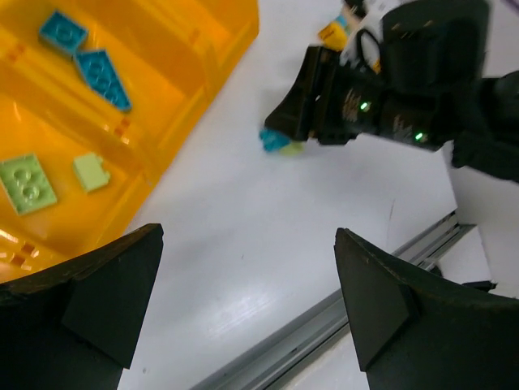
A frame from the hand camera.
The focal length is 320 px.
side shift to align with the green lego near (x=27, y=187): 19.5 cm left
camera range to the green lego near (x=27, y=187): 27.3 cm
